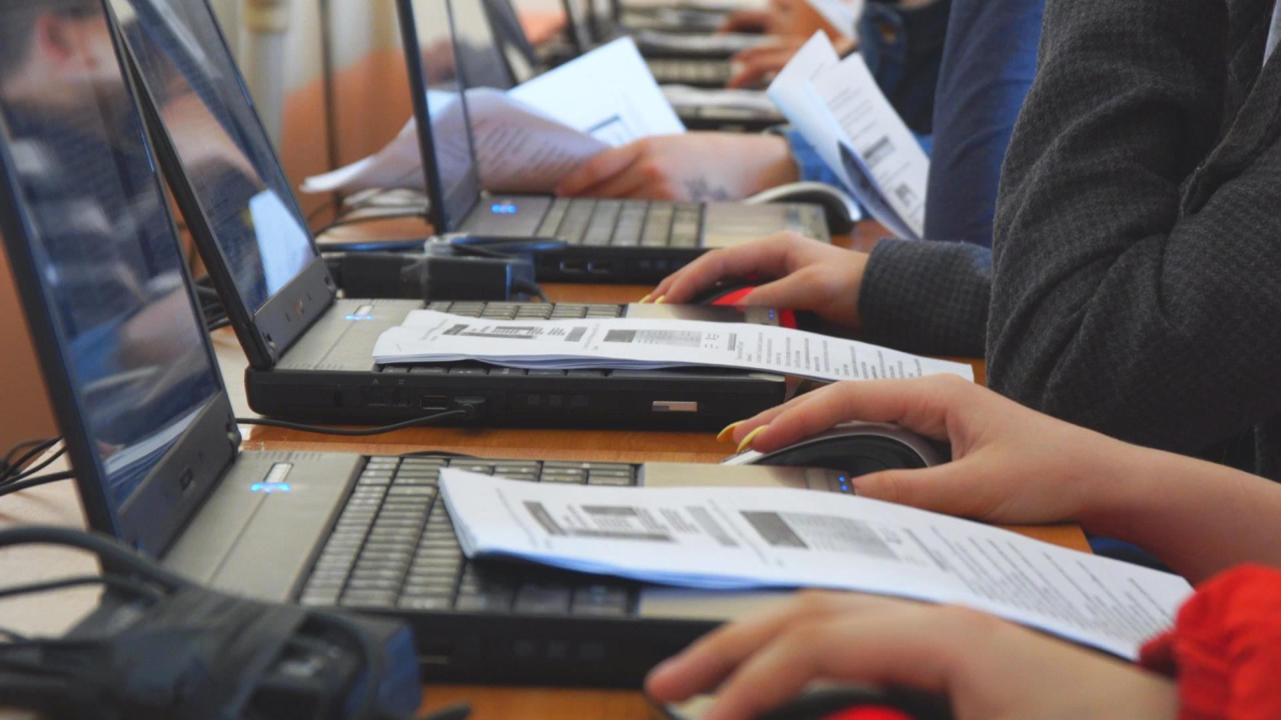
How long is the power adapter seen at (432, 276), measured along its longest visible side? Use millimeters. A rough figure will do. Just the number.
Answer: 117
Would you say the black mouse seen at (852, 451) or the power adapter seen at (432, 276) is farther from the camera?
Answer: power adapter
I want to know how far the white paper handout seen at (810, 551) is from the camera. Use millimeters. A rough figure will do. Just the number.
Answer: 666
